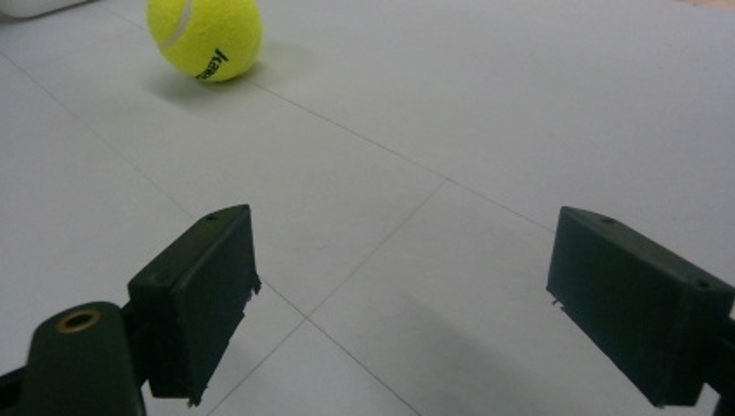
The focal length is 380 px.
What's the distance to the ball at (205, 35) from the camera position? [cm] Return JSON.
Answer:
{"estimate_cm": 21}
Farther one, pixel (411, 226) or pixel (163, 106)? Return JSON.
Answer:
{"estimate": "pixel (163, 106)"}
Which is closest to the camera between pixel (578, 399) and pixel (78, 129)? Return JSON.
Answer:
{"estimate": "pixel (578, 399)"}
